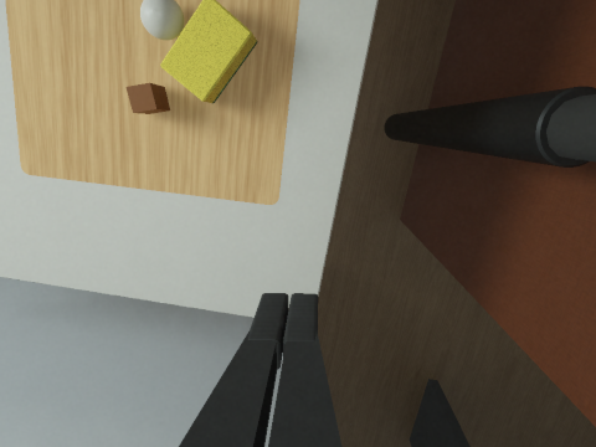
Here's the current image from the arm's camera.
Figure out whether the point at 229,275 or the block near 148,98 is nearer the camera.
=> the block near 148,98
How far away from the viewer does the sponge near 209,51 sit? Answer in cm. Roughly is fine. Write numbers in words.
=> thirty-six centimetres
How far is the ball near 162,19 from where the picture was taken? Answer in cm. Roughly is fine. Write numbers in words.
=> thirty-six centimetres
Along the viewing direction, how far away is the point at 373,234? Answer in cm. Roughly is fine. Write numbers in words.
=> one hundred thirty-four centimetres
Depth estimate for the point at 462,394, please. Answer in cm. Roughly is fine. Write numbers in words.
=> one hundred fifty-two centimetres
How far apart are the point at 476,394 and the ball near 162,19 in real space, point to point? Answer in cm. Roughly is fine. Write numbers in words.
=> one hundred seventy-six centimetres
